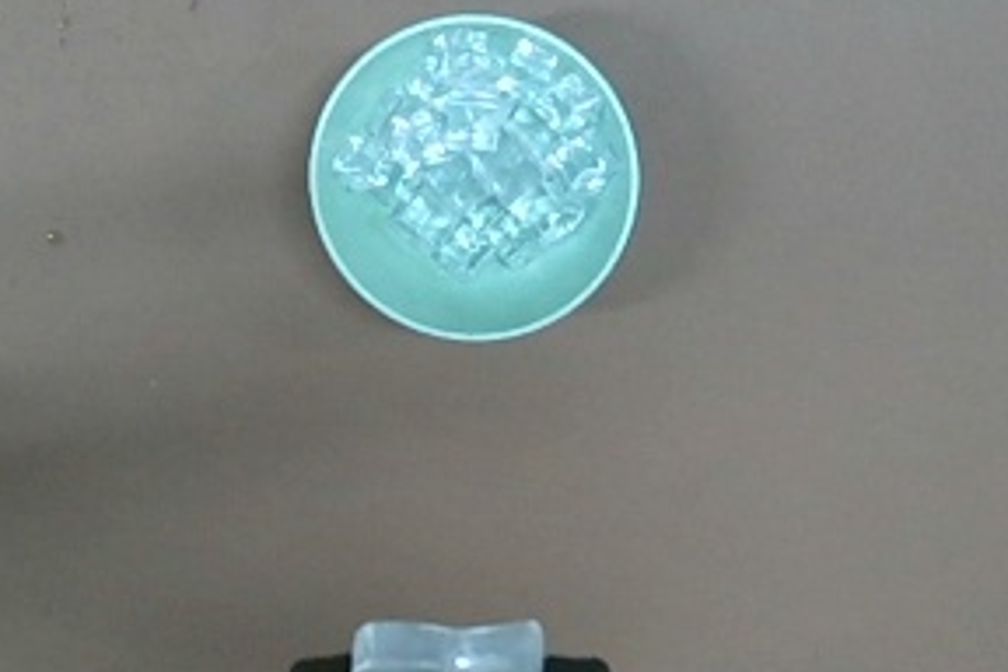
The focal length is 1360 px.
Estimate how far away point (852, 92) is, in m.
0.59
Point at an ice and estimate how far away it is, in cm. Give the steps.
Position in the image: (481, 166)
Endpoints: (412, 239), (562, 68)
Span in pixels = √((562 - 412)² + (239 - 68)²) = 227 px
Physical span ≈ 9.8 cm
Depth = focal length · physical span / span in pixels = 1360 · 9.8 / 227 = 58.7 cm
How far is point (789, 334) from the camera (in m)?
0.61
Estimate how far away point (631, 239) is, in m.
0.60
